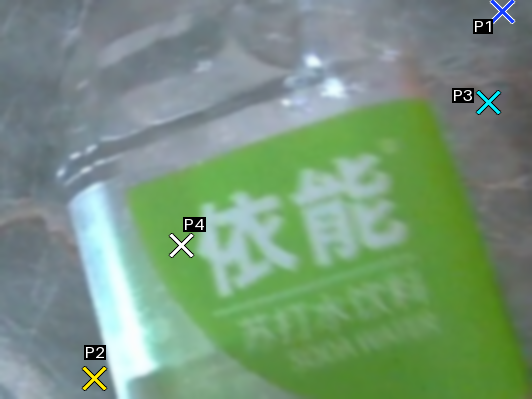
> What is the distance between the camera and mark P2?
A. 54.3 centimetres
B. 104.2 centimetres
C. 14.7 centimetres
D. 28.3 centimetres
C
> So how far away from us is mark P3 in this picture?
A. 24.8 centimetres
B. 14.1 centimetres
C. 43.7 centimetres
B
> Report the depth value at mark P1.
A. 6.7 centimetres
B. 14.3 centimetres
B
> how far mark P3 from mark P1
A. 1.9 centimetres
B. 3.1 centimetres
A
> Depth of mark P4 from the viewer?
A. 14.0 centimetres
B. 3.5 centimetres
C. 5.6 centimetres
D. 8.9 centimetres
D
